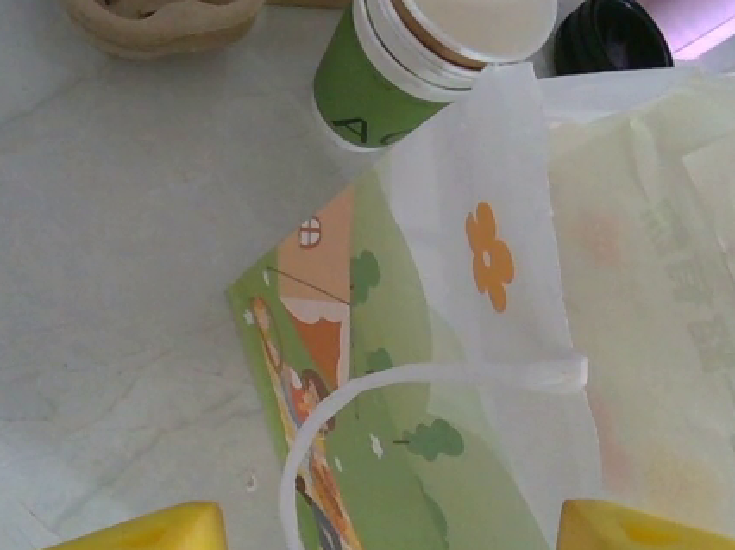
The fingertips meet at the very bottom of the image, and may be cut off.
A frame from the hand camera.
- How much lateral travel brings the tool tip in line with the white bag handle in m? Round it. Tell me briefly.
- From here, 0.03 m right.
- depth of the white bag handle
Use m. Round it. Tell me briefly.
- About 0.13 m.
